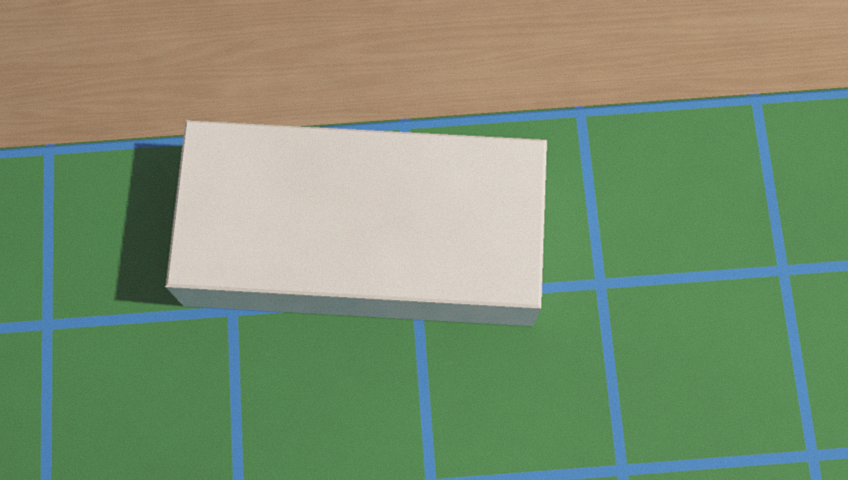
est. distance the box at column 359, row 223 to pixel column 313, row 6: 39.7 inches
the box at column 359, row 223 depth estimate: 13.7 inches
pixel column 719, row 336 camera depth: 14.4 inches
pixel column 412, row 159 z distance from camera: 13.9 inches
pixel column 416, row 323 to pixel column 367, row 278 dist: 1.3 inches
